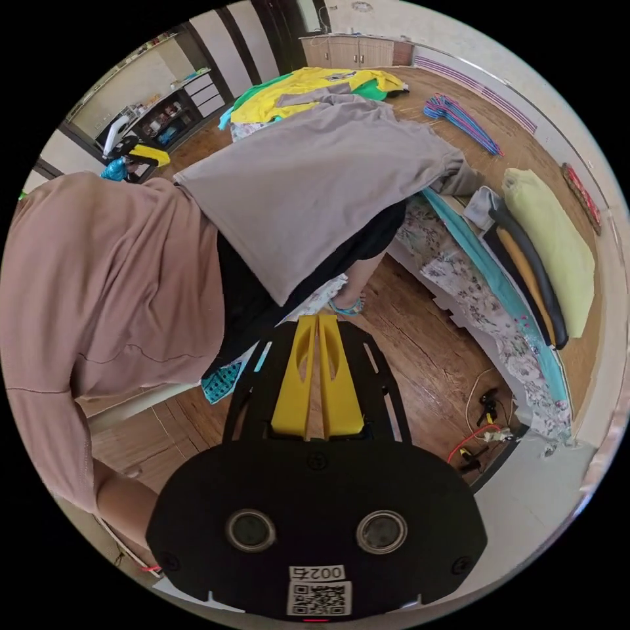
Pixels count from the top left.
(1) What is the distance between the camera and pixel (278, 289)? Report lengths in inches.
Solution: 10.3 inches
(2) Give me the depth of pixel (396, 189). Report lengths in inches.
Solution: 11.2 inches
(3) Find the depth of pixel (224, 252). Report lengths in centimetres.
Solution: 24.2 centimetres
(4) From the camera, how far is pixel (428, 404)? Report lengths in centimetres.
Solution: 85.2 centimetres
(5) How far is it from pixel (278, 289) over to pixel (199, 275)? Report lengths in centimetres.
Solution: 11.4 centimetres
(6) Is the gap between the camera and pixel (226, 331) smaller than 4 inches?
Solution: no
